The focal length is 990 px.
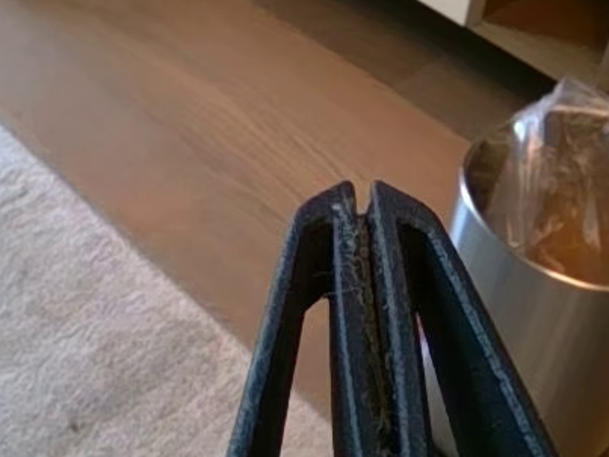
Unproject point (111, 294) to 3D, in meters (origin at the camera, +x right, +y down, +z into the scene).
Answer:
(-0.202, 0.070, 1.023)

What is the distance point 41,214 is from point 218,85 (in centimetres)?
30.6

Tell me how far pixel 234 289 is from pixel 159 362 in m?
0.122

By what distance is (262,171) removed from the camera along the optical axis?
1.167 metres

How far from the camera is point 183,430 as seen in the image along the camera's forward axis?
2.996ft

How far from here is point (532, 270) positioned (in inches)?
26.46

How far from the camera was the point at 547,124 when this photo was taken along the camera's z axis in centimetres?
77.0

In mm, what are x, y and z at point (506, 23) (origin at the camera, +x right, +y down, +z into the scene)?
(236, -238, 1178)

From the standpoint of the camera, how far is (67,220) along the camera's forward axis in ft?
3.584

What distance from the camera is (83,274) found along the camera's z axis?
40.84 inches

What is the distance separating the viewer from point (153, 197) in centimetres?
112.7

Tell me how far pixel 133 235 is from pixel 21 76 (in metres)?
0.324

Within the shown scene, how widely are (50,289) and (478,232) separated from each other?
0.508 metres

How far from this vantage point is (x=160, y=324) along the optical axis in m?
0.998

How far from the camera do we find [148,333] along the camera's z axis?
3.242ft

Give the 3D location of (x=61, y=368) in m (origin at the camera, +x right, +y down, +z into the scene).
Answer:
(-0.238, 0.138, 0.954)
